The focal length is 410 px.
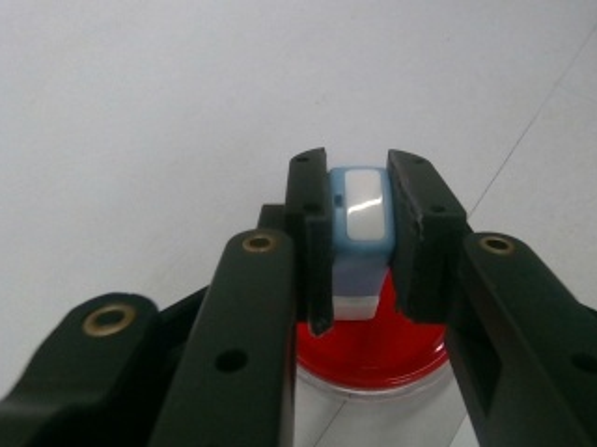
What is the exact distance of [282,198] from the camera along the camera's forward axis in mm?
168

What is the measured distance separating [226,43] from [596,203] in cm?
19.3

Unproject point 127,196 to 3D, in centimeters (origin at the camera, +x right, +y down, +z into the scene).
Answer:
(-7.0, -1.1, 17.1)

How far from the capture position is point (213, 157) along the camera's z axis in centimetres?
17.9

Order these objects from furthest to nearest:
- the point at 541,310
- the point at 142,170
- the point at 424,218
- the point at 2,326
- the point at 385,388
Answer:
the point at 142,170
the point at 2,326
the point at 385,388
the point at 424,218
the point at 541,310

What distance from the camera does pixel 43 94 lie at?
7.95 inches

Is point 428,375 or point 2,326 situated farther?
point 2,326

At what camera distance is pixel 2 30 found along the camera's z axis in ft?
0.742

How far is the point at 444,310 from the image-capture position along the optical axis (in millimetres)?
89

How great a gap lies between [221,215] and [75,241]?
56 mm

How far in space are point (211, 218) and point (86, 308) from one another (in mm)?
100

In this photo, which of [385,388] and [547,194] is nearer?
[385,388]

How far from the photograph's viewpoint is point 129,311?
6.5 centimetres

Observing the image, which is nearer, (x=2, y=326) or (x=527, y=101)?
(x=2, y=326)

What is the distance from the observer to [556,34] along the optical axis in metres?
0.212

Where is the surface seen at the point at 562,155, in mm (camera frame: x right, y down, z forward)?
(119, -31, 173)

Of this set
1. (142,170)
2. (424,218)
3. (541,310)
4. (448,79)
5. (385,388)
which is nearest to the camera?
(541,310)

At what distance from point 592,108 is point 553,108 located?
20mm

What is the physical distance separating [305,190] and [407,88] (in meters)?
0.127

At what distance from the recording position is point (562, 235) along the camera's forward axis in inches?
6.06

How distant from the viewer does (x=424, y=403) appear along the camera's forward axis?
0.128 metres

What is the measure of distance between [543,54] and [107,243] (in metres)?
0.231

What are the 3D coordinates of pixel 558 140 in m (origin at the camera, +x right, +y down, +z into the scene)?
(0.120, -0.038, 0.177)
